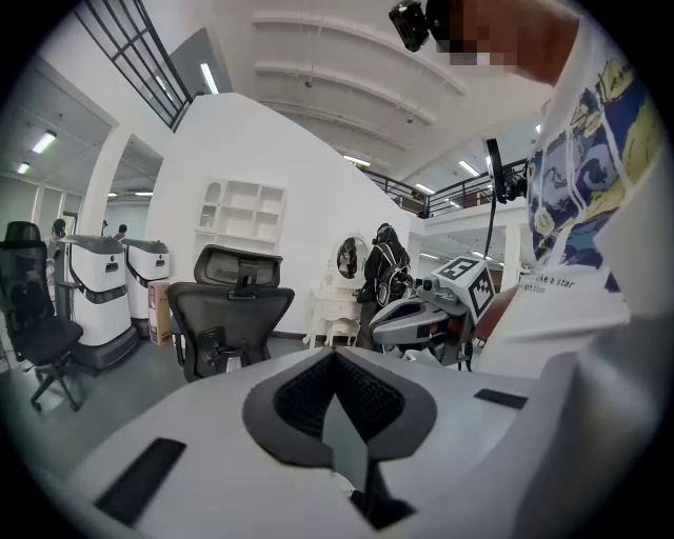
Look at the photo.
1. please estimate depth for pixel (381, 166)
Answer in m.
Pixel (381, 166) sits about 5.27 metres away.
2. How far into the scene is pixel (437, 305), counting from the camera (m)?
The depth is 0.21 metres.
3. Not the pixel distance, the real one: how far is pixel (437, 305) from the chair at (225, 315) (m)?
roughly 0.74 metres
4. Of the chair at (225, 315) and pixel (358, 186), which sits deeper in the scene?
Pixel (358, 186) is the more distant one.
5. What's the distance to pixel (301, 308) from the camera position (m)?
Around 2.05 metres.
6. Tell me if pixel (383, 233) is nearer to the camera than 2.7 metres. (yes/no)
yes
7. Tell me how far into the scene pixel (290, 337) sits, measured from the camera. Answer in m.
2.03 metres, roughly.
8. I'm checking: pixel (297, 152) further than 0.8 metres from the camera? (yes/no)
yes
